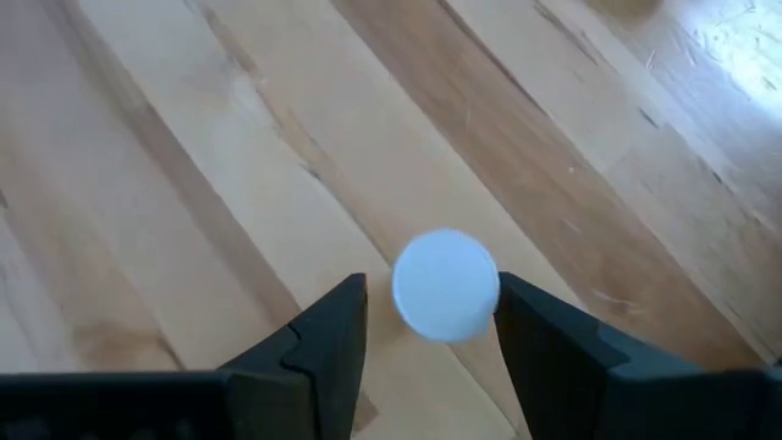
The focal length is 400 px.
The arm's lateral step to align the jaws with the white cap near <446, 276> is 1 mm to the right.
